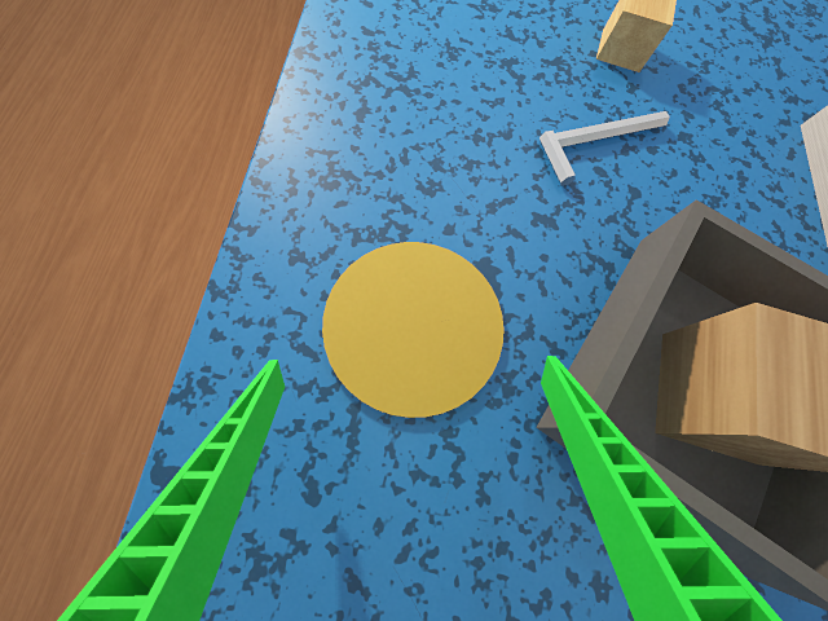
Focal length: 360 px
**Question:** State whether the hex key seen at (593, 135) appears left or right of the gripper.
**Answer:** right

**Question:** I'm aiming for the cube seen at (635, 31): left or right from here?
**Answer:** right

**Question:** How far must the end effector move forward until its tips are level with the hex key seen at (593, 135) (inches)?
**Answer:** roughly 5.3 inches

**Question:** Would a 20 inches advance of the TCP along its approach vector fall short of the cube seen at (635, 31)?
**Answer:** no

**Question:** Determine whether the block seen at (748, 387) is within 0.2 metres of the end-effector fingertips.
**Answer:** yes

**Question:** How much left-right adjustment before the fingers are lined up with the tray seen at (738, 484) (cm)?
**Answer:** right: 14.6 centimetres

